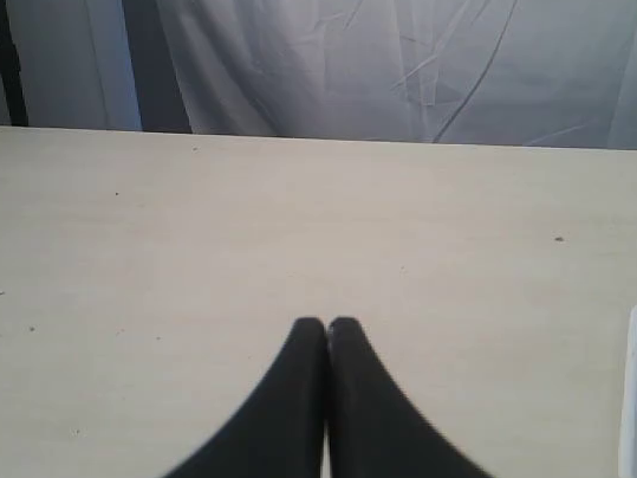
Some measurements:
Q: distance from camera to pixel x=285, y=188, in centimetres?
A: Approximately 57.7 cm.
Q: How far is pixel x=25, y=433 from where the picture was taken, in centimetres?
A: Around 33.4 cm.
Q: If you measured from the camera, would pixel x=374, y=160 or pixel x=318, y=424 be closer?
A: Pixel x=318, y=424.
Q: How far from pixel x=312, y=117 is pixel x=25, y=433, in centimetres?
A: I get 60.7 cm.
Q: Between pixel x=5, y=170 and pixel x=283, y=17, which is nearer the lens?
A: That would be pixel x=5, y=170.
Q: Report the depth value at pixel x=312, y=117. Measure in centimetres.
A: Its depth is about 84.8 cm.
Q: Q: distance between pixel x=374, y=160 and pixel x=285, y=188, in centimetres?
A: That's roughly 11.9 cm.
